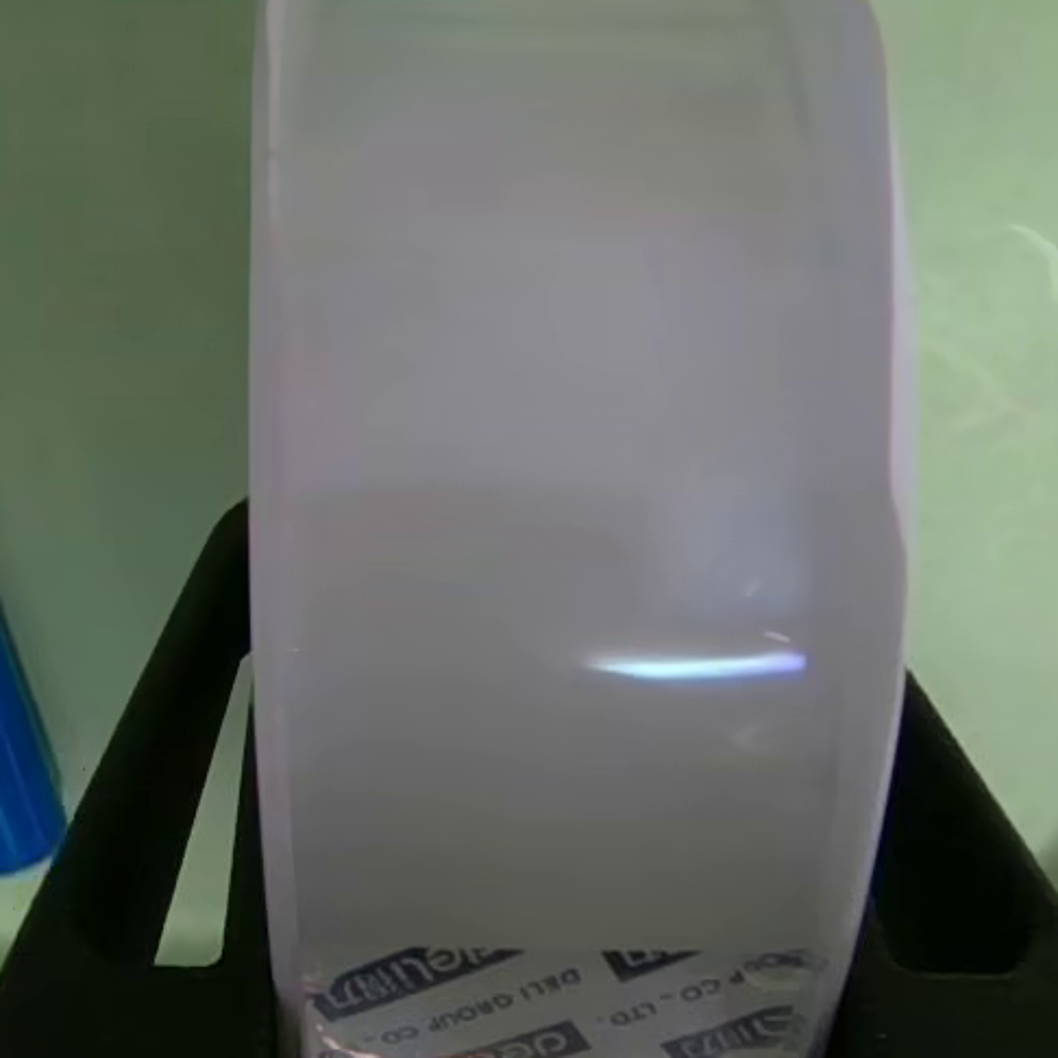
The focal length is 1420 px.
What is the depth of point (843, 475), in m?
0.070
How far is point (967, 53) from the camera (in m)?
0.160
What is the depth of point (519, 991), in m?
0.079
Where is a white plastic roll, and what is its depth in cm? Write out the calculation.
Position in the image: (582, 234)
Edges: (253, 540), (904, 545)
Apparent size = √((904 − 253)² + (545 − 540)²) = 651 px
Real size ≈ 3.2 cm
Distance from the camera = focal length × real size ÷ apparent size = 1420 × 3.2 ÷ 651 = 7.0 cm
